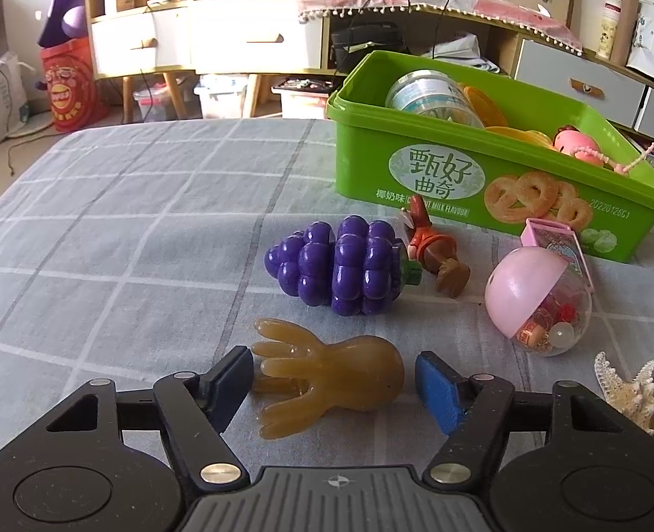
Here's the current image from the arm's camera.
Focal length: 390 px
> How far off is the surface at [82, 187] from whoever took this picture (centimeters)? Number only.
27.2
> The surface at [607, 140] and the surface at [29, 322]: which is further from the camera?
surface at [607, 140]
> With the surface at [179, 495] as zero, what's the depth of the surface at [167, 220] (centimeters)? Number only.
18.4
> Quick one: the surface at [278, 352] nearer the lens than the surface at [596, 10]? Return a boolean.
true
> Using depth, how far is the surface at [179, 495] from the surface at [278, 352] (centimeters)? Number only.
8.6
